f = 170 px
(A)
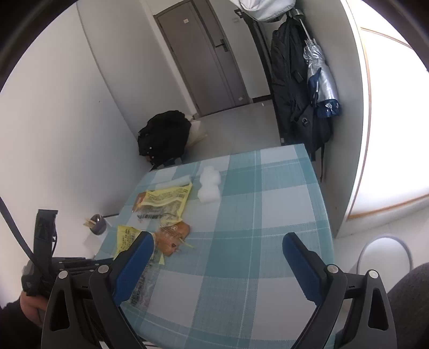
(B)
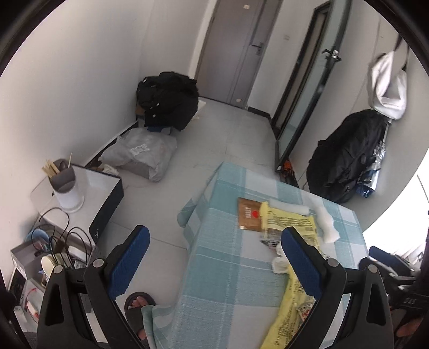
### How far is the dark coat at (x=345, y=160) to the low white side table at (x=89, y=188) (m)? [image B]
About 1.03 m.

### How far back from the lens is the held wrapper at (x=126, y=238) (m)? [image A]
About 0.24 m.

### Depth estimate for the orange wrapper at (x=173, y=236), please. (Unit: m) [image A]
About 0.26 m.

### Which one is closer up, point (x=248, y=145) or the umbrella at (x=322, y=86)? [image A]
The umbrella at (x=322, y=86).

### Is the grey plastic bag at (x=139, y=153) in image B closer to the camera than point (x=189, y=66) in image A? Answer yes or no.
Yes.

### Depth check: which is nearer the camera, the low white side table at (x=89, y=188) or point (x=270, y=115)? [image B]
The low white side table at (x=89, y=188).

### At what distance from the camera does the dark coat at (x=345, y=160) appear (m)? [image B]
About 0.47 m.

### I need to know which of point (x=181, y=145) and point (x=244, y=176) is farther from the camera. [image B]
Point (x=181, y=145).

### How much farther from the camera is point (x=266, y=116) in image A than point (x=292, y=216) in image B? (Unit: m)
1.36 m.

